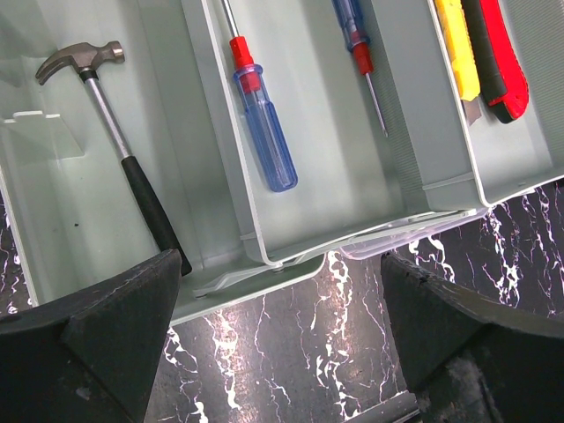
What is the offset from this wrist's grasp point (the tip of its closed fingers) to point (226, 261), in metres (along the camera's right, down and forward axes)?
(-0.060, 0.031, 0.225)

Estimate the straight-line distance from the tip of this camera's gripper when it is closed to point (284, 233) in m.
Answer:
0.119

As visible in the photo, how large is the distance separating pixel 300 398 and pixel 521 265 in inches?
17.12

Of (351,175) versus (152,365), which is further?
(351,175)

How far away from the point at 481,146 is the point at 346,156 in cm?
10.7

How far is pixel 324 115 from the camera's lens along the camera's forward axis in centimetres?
29.5

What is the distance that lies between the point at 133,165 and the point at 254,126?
14.6 cm

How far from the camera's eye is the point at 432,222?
240mm

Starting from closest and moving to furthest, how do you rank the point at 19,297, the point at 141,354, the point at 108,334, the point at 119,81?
the point at 108,334
the point at 141,354
the point at 19,297
the point at 119,81

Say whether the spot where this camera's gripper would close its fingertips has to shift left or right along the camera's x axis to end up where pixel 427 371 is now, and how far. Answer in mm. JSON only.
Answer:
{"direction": "right", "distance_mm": 45}

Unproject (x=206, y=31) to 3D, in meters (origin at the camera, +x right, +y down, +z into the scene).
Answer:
(-0.051, -0.121, 0.225)

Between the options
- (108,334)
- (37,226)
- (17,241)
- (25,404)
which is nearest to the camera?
(25,404)

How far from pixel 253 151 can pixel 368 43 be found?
0.496 ft

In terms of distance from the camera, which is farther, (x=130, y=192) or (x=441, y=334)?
(x=130, y=192)

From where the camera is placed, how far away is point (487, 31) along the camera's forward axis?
0.268 metres

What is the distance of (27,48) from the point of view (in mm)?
308

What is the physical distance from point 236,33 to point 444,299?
24.4 centimetres

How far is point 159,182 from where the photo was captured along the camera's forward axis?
357 millimetres

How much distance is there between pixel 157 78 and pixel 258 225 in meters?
0.242

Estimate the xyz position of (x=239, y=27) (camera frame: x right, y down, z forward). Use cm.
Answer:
(-3.5, -14.9, 27.1)

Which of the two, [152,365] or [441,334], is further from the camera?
[152,365]

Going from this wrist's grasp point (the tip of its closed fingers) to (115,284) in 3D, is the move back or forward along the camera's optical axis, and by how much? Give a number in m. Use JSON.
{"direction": "back", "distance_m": 0.048}

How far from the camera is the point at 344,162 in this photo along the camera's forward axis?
0.977 ft

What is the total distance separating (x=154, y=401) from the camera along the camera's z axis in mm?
330

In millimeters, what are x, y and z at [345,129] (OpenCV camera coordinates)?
(55, -76, 303)

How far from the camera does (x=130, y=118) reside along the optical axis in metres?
0.351

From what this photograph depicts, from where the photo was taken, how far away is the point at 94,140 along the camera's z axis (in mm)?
337
